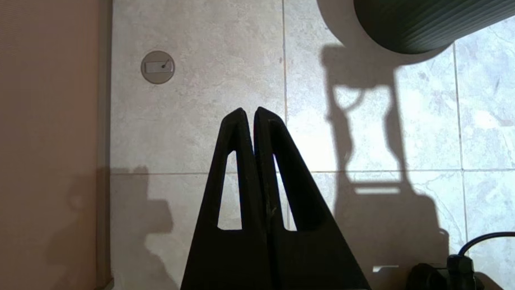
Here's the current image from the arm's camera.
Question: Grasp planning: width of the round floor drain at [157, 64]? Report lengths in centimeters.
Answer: Looks like 5.8 centimeters.

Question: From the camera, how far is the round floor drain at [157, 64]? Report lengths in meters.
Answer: About 0.635 meters from the camera.

